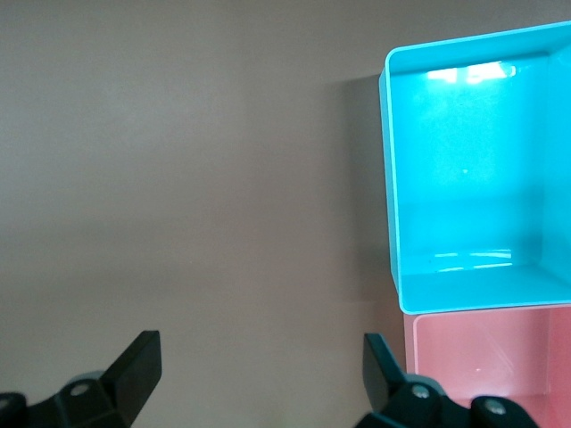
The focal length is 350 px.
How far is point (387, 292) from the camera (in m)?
0.537
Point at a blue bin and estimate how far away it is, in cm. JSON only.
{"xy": [476, 107], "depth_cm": 46.9}
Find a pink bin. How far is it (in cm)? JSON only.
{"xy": [504, 352], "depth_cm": 54.4}
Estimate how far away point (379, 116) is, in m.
0.480
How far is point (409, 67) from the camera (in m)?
0.441
